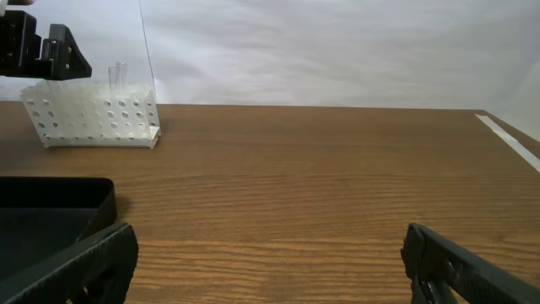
<question>Please report the left/right offset of the black tray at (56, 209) from the gripper. Give it in centimeters. Tell me briefly.</question>
<answer>From here, 26.0 cm to the left.</answer>
<question>Moving forward 40 cm along where it's aimed, does the hand stay short of the black tray?</question>
<answer>No.</answer>
